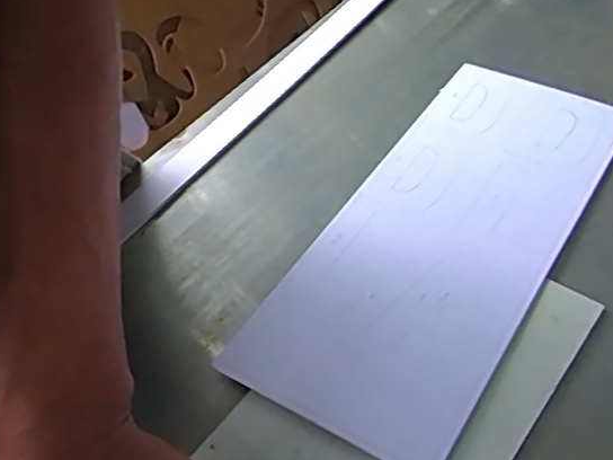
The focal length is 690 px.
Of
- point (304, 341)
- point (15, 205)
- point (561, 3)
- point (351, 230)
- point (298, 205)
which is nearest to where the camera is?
point (15, 205)

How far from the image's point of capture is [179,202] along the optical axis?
1.664 feet

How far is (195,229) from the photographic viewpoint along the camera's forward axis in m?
0.496

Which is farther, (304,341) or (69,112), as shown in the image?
(304,341)

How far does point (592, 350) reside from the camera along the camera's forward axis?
404 millimetres

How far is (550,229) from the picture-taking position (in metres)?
0.454

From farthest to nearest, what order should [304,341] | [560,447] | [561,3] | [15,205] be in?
1. [561,3]
2. [304,341]
3. [560,447]
4. [15,205]

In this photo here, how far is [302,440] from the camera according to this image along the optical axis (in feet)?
1.217

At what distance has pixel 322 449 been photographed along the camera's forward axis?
367 mm

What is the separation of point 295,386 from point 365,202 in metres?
0.148

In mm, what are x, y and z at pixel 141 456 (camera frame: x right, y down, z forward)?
(-70, 96, 296)

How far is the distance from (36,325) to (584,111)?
16.64 inches

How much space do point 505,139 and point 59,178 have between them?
343 millimetres

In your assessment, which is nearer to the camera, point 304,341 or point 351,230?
point 304,341

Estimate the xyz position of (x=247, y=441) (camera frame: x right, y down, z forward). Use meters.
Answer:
(-0.032, 0.114, 0.374)

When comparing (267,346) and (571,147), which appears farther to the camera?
(571,147)

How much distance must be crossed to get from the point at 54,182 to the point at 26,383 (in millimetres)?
81

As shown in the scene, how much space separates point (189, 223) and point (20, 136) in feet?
0.774

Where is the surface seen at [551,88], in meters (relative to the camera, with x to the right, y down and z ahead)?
(0.193, -0.111, 0.542)

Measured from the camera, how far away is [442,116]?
535mm

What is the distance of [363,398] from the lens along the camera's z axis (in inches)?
14.88

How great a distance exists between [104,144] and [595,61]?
0.440 meters

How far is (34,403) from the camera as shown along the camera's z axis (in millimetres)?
277
